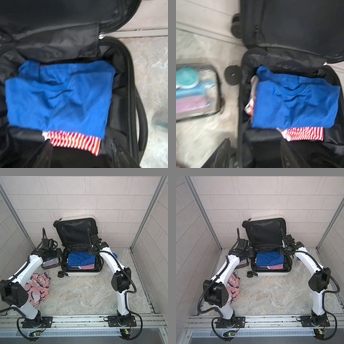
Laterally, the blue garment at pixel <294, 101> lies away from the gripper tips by 5 inches to the right.
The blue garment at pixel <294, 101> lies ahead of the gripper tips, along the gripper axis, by 8 inches.
